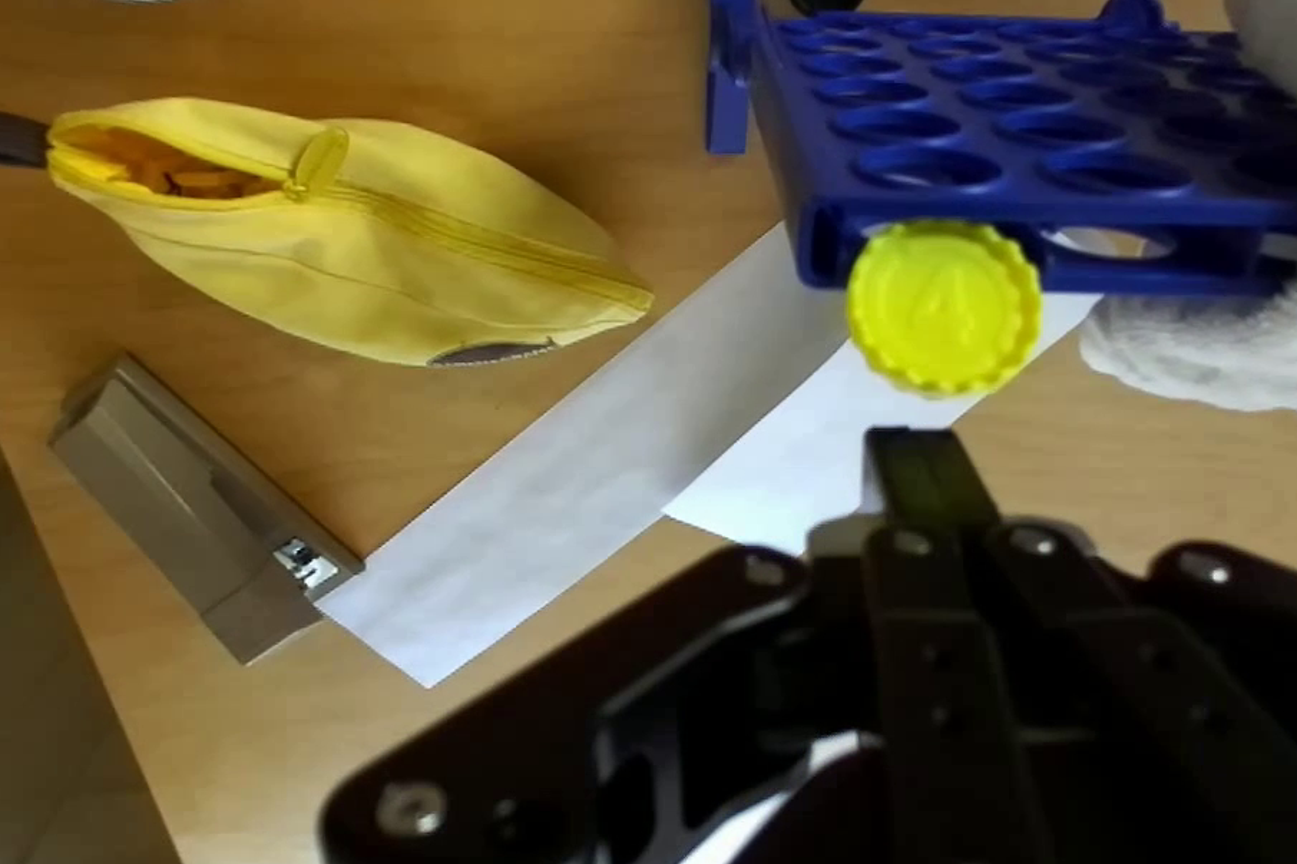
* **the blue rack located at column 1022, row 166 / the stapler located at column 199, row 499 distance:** 37.6 cm
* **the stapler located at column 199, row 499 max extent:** 13.4 cm
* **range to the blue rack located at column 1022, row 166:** 19.5 cm
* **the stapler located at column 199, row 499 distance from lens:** 43.6 cm
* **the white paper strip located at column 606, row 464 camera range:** 47.2 cm
